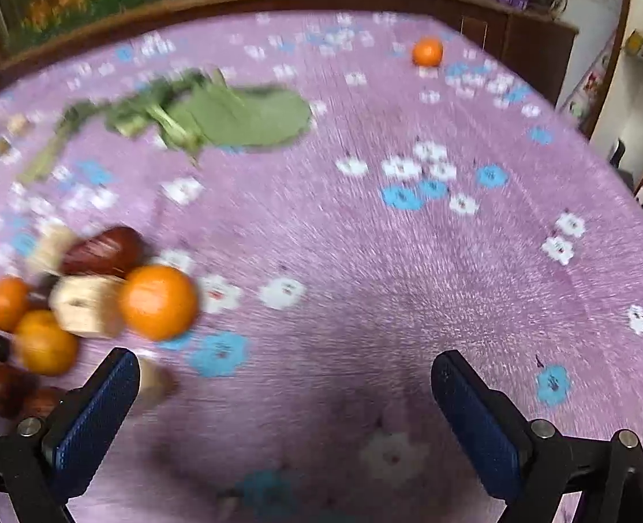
- How far does the camera sit from point (512, 293)? Roughly is fine.
- The depth is 0.17 metres.
- Which is nearest the camera out of point (427, 360) and point (548, 219)?
- Looks like point (427, 360).
- Any purple flowered cloth in view? True or false?
- True.
